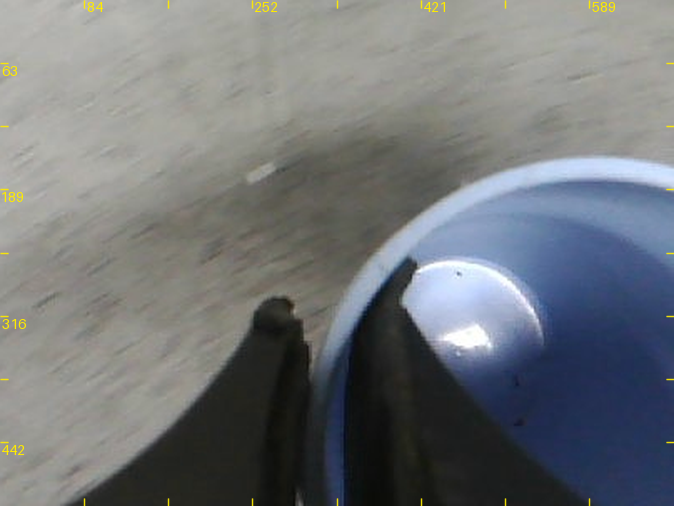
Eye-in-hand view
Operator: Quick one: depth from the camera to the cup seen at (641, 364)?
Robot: 6.4in
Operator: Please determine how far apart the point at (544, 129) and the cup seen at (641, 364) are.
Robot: 4.0in
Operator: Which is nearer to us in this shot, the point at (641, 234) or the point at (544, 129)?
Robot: the point at (641, 234)
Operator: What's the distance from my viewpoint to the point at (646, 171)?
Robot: 4.8in
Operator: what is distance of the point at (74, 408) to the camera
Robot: 9.5in
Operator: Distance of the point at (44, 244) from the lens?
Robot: 9.7in
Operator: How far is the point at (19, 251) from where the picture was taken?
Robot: 9.6in
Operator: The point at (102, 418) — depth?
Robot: 9.5in
